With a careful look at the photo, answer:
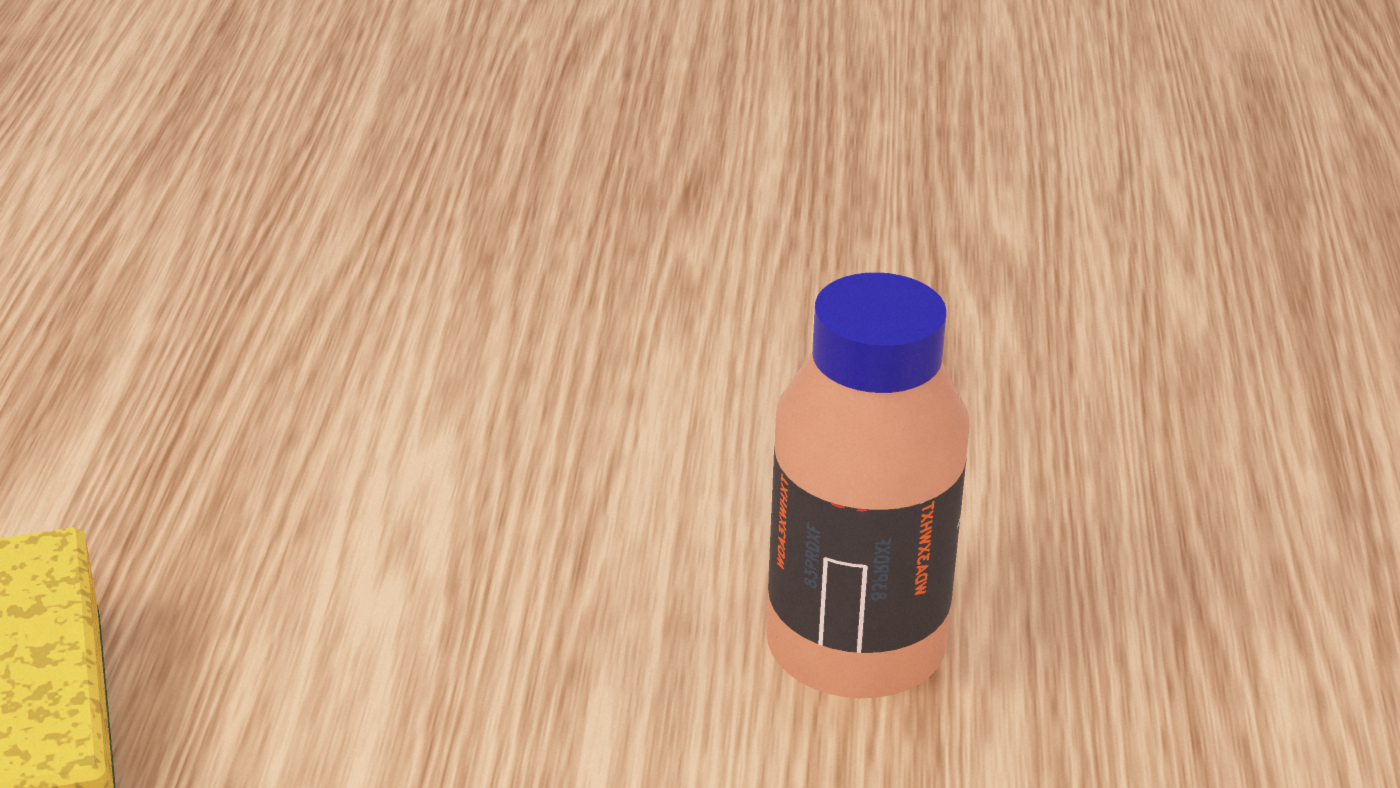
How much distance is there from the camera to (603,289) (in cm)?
71.1

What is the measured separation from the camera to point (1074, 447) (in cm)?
65.0

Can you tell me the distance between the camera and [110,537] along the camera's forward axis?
611mm

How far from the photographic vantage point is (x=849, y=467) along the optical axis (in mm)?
526

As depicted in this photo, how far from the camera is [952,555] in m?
0.556

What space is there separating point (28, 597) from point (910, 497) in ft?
0.685

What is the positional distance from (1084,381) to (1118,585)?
0.299 ft

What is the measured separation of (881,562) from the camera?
541mm

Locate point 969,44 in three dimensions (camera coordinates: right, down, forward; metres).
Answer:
(0.099, -0.128, 0.847)

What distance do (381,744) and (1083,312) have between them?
0.270 m

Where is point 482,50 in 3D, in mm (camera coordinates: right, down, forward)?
(-79, -124, 837)

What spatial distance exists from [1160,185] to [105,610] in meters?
0.374

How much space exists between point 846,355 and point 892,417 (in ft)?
0.060

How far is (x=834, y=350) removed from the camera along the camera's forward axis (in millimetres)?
520

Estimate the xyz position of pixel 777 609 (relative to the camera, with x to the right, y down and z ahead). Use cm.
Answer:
(1.9, 5.3, 56.7)

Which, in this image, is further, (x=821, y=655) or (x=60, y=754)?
(x=821, y=655)

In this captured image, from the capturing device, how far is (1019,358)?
0.685 meters

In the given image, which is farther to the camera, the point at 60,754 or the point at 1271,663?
the point at 1271,663

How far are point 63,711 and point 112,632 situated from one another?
68 mm

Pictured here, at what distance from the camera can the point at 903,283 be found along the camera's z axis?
534 mm
